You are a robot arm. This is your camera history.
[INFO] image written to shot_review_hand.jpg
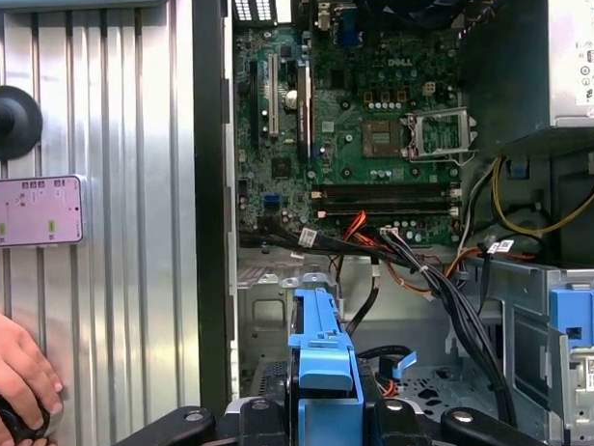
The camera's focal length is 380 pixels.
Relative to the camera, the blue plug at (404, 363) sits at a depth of 25.8cm.
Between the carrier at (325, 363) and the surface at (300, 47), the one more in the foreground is the carrier at (325, 363).
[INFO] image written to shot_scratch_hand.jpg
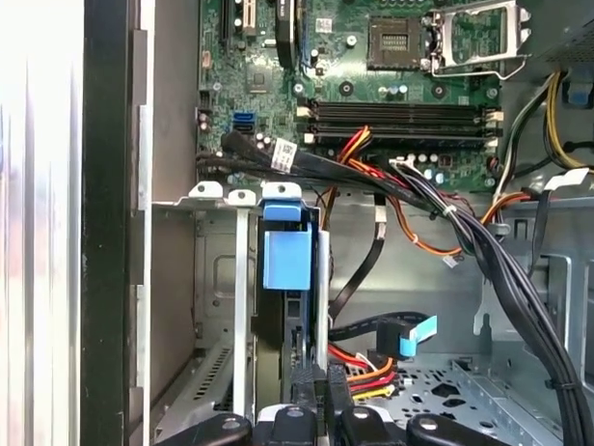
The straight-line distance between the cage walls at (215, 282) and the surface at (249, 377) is 15.6cm.
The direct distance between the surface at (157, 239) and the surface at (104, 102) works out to 9.9cm.
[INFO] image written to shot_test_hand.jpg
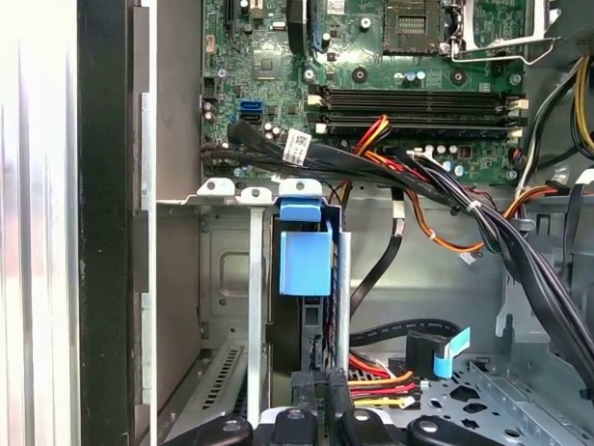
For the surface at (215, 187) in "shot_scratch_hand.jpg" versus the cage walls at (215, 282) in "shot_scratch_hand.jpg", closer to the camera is the surface at (215, 187) in "shot_scratch_hand.jpg".
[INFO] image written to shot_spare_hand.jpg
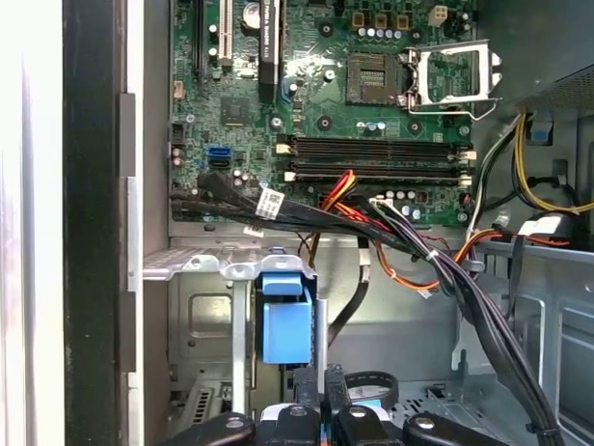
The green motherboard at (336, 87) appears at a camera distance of 30.7cm.
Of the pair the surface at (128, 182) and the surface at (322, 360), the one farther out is the surface at (322, 360).
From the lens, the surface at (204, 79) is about 29.4cm away.
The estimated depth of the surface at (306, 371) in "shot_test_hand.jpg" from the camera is 16.2cm.
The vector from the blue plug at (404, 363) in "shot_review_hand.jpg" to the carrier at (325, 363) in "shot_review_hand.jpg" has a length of 15.8cm.
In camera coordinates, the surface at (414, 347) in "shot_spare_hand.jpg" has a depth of 33.7cm.
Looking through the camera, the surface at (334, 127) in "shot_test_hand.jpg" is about 26.4cm away.
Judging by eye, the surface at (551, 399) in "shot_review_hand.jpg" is 27.1cm from the camera.
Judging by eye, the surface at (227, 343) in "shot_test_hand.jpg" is 30.2cm from the camera.
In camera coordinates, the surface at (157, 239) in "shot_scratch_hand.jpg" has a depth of 23.4cm.
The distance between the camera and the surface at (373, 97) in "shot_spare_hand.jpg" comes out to 30.8cm.
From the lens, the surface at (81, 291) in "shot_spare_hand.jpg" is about 13.9cm away.
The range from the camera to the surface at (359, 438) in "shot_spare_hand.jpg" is 9.2cm.
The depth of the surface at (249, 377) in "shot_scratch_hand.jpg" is 17.9cm.
